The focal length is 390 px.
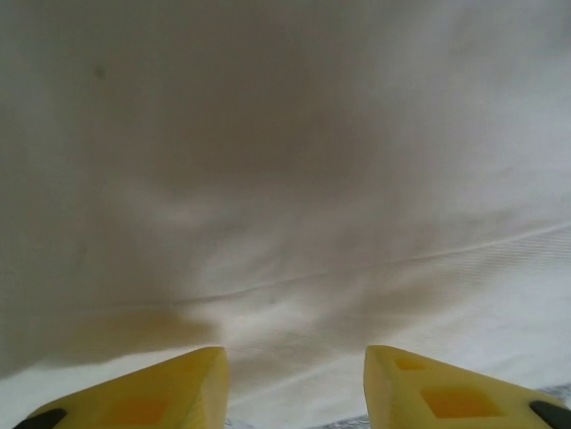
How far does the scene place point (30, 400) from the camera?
0.118 meters

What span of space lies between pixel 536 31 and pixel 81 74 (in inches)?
3.16

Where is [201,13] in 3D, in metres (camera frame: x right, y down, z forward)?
(-0.013, -0.031, 0.061)

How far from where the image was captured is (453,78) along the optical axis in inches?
2.93

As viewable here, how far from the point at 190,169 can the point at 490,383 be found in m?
0.068

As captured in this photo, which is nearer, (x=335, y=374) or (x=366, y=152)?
(x=366, y=152)

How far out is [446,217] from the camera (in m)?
0.097

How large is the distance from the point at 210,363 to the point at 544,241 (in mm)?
95

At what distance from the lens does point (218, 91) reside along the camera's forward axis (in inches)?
2.73

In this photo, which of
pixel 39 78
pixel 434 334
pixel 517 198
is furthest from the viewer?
pixel 434 334

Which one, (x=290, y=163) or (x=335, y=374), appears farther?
(x=335, y=374)

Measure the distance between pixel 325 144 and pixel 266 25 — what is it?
2.5 centimetres

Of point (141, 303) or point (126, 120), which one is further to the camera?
point (141, 303)

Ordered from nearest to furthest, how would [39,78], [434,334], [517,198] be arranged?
[39,78] → [517,198] → [434,334]

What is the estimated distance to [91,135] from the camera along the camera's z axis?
2.79 inches

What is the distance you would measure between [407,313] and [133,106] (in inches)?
3.73

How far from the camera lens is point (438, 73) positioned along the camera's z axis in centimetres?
7.3

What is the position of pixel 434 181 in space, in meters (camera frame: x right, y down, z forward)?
(0.034, -0.007, 0.089)

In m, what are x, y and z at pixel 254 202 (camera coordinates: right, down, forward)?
(-0.007, -0.003, 0.086)

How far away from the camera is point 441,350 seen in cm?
13.6

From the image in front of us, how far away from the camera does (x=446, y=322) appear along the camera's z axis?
0.412 feet

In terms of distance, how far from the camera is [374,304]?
0.114 m
